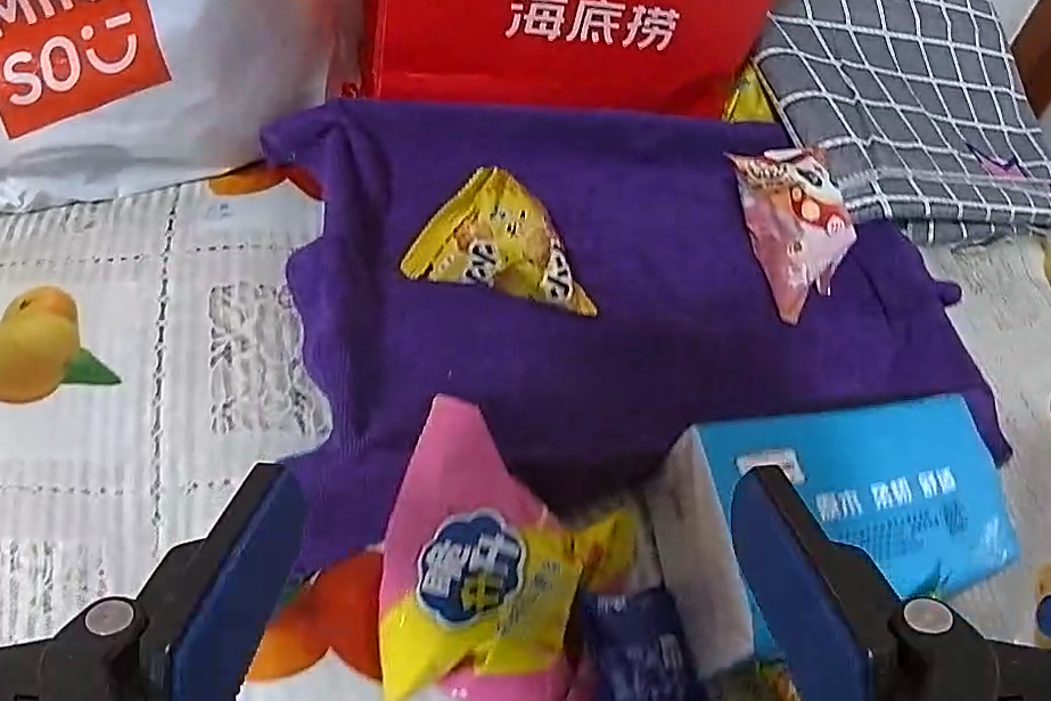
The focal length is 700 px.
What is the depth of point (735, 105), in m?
0.440
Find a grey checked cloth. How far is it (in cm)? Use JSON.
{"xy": [900, 73], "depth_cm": 47.9}
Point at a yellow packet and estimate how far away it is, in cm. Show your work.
Location: (494, 237)
Edges: (497, 290), (521, 183)
Apparent span = √((521 - 497)² + (290 - 183)²) = 110 px
Real span ≈ 5.0 cm
Distance from the camera = focal length × real span / apparent span = 700 × 5.0 / 110 = 31.8 cm
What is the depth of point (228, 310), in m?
0.298
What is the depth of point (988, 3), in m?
0.523
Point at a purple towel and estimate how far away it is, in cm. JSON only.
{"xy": [583, 402], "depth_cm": 30.3}
